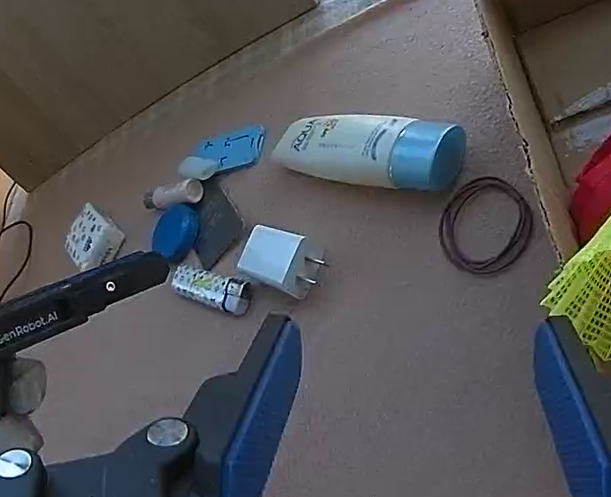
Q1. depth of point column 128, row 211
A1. 52.9 cm

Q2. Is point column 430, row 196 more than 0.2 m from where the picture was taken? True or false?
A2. true

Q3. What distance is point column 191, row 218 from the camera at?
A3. 43.2 cm

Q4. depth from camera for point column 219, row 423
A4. 8.8 cm

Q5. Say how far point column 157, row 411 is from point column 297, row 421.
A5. 13.4 cm

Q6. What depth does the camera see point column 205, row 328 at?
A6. 38.7 cm

